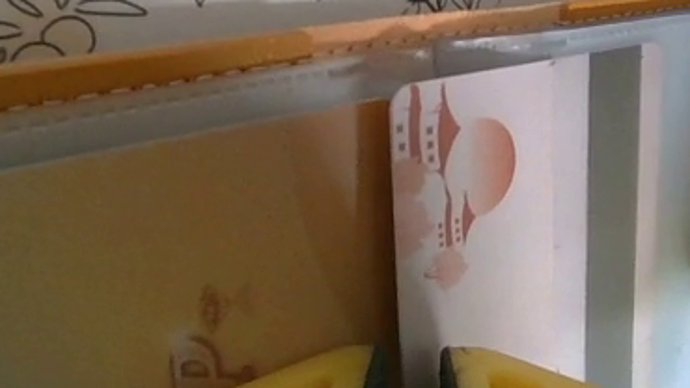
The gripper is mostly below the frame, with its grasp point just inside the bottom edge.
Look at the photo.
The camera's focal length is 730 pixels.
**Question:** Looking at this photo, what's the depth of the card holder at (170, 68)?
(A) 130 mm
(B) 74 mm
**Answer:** B

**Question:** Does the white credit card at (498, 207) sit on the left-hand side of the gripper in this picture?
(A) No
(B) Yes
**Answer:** A

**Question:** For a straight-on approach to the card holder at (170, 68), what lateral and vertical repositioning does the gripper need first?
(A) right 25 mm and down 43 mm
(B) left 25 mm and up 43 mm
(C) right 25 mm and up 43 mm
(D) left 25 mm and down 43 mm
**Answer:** B

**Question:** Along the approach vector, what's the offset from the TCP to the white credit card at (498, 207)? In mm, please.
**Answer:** 11 mm

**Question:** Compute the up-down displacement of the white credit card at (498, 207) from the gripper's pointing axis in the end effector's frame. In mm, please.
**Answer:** up 19 mm

